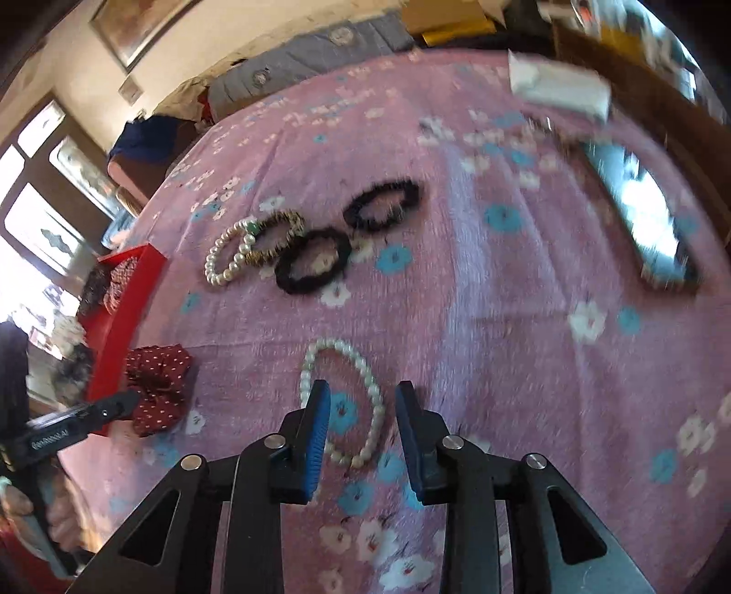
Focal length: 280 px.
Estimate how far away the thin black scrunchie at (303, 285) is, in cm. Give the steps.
Actual span ~ 5.9 cm
Edges: (276, 278), (349, 241)
Apparent span = sqrt((349 - 276)**2 + (278 - 241)**2) = 82 px
Depth = focal length * actual span / apparent span = 280 * 5.9 / 82 = 20.1 cm
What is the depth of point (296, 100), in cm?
41.4
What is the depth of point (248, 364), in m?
0.174
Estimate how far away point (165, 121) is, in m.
1.170
